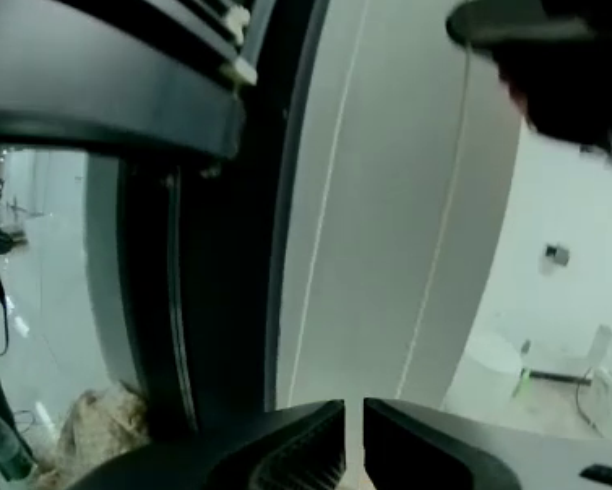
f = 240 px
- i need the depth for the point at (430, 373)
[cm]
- about 24.8 cm
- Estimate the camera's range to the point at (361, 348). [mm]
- about 283 mm
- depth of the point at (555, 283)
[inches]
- about 51.7 in
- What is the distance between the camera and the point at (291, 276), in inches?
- about 12.1 in
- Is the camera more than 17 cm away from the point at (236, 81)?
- yes
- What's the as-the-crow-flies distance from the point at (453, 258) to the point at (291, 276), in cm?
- about 19.3 cm
